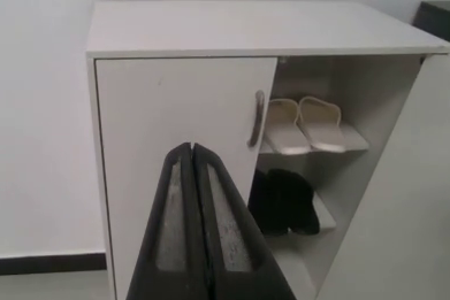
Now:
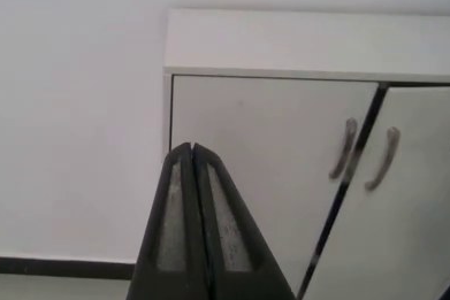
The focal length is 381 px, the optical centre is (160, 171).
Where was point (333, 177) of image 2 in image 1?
[251, 145]
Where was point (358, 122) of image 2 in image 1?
[265, 94]
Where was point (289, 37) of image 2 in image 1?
[204, 22]
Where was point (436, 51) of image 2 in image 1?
[331, 29]
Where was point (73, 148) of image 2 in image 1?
[14, 144]
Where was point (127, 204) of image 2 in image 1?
[74, 196]
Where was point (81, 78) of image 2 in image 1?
[16, 73]
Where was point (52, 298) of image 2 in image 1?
[6, 298]
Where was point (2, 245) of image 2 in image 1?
out of view
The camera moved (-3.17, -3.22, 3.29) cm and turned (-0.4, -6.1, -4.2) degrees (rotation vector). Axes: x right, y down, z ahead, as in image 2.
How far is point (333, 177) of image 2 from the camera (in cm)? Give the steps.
Same point in image 1: (251, 145)
Lens distortion: small
Without the rotation = (251, 145) rotated by (0.4, 6.1, 4.2) degrees = (297, 150)
Shift in x = 297 − 333 = -36 px
Pixels from centre = 297 − 160 = 137 px
Depth = (focal length × move right − pixels from centre × move ahead) / shift = (381 × (-3.17) − 137 × 3.29) / (-36) = (-1207.77 − 450.73) / (-36) = -1658.5 / (-36) = 46.1 cm
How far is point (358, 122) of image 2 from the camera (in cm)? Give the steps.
Same point in image 1: (265, 94)
Lens distortion: small
Without the rotation = (265, 94) rotated by (0.4, 6.1, 4.2) degrees = (316, 98)
Shift in x = 316 − 358 = -42 px
Pixels from centre = 316 − 160 = 156 px
Depth = (focal length × move right − pixels from centre × move ahead) / shift = (381 × (-3.17) − 156 × 3.29) / (-42) = (-1207.77 − 513.24) / (-42) = -1721.01 / (-42) = 41.0 cm
